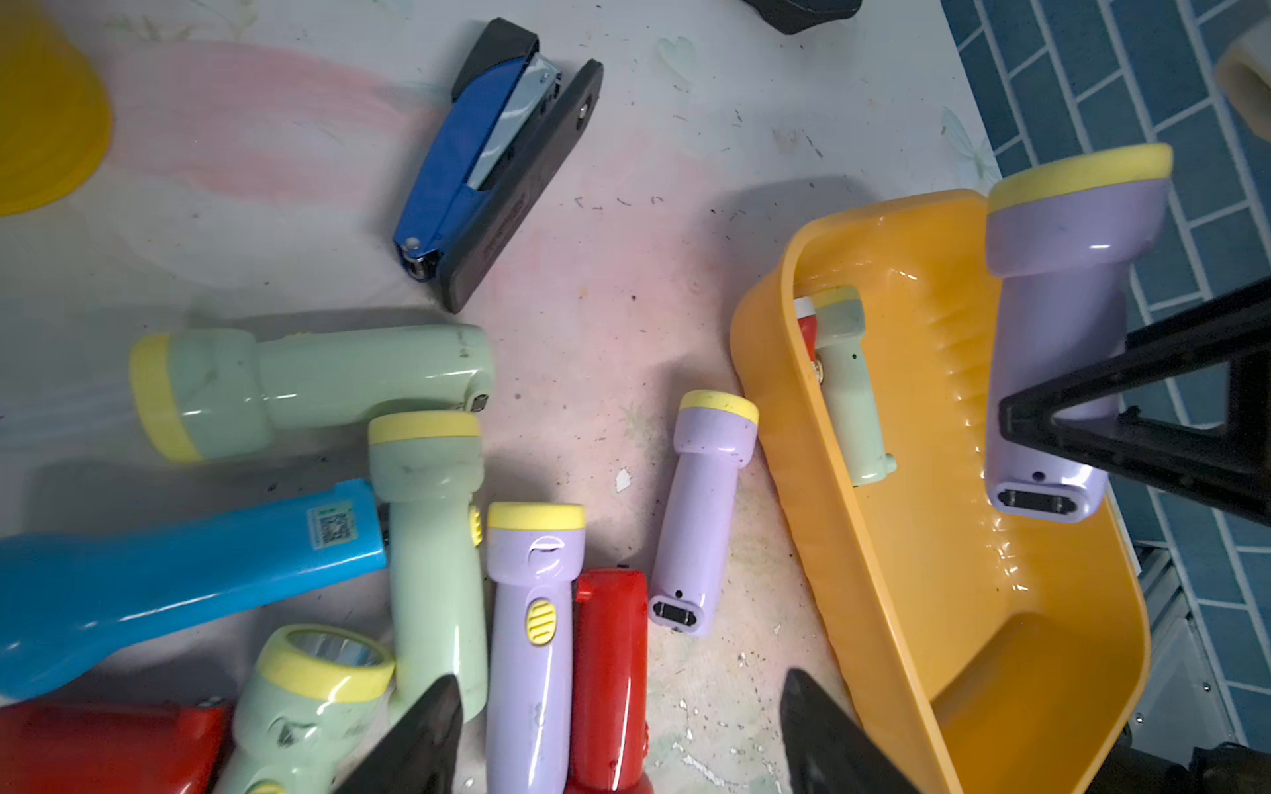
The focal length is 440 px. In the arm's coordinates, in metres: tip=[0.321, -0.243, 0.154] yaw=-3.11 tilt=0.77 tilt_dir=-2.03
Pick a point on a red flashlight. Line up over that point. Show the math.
Red flashlight: pixel (611, 640)
Where the gripper would land: (518, 596)
Offset right in the picture ≈ 0.044 m
Offset up in the picture ≈ -0.022 m
Picture right, in the arm's axes = (cos(yaw), sin(yaw)) = (cos(-3.11), sin(-3.11)) = (-1.000, -0.032)
Picture up, in the arm's axes = (-sin(yaw), cos(yaw)) = (0.032, -1.000)
Move = offset right * picture right + offset up * picture up = 0.044 * (-1.000, -0.032) + (-0.022) * (0.032, -1.000) = (-0.045, 0.021) m
Goal = tip + move = (0.321, -0.243) + (-0.045, 0.021) = (0.276, -0.222) m
Length of the move = sqrt((-0.045)^2 + 0.021^2) = 0.050 m
Lined up already (within 0.02 m)? 0.050 >= 0.02, so no
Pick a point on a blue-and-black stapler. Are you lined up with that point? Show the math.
Blue-and-black stapler: pixel (514, 125)
Where the gripper would land: (518, 596)
Offset right in the picture ≈ -0.010 m
Offset up in the picture ≈ 0.219 m
Picture right, in the arm's axes = (cos(yaw), sin(yaw)) = (cos(-3.11), sin(-3.11)) = (-1.000, -0.032)
Picture up, in the arm's axes = (-sin(yaw), cos(yaw)) = (0.032, -1.000)
Move = offset right * picture right + offset up * picture up = -0.010 * (-1.000, -0.032) + 0.219 * (0.032, -1.000) = (0.017, -0.219) m
Goal = tip + move = (0.321, -0.243) + (0.017, -0.219) = (0.338, -0.462) m
Length of the move = sqrt(0.017^2 + (-0.219)^2) = 0.220 m
Lined up (within 0.02 m)? 0.220 >= 0.02, so no
